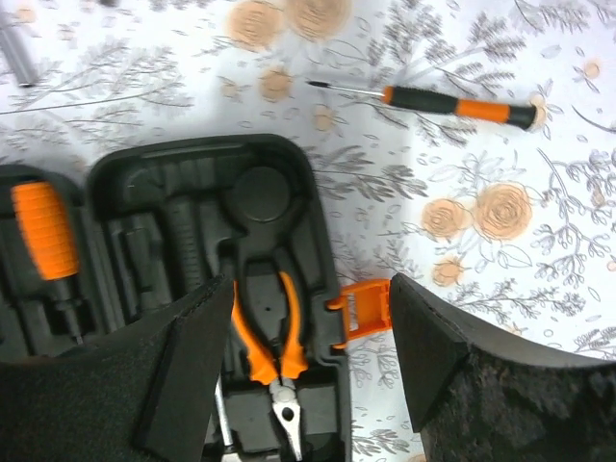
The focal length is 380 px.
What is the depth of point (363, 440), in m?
0.294
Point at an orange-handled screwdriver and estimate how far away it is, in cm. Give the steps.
Location: (41, 216)
Opposite edges: (30, 182), (79, 325)
Size in the image = √((79 − 30)² + (325 − 182)²) = 151 px
Real size ≈ 9.7 cm
Depth = focal length × real size ÷ size in the image = 380 × 9.7 ÷ 151 = 24.4 cm
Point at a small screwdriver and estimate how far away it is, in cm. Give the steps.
Location: (398, 96)
Opposite edges: (313, 86), (534, 118)
Size in the image = √((534 − 313)² + (118 − 86)²) = 223 px
Real size ≈ 14.0 cm
Depth = focal length × real size ÷ size in the image = 380 × 14.0 ÷ 223 = 23.9 cm
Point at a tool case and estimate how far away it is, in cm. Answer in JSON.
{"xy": [167, 216], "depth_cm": 24.0}
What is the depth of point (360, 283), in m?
0.262
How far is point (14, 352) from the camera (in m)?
0.256
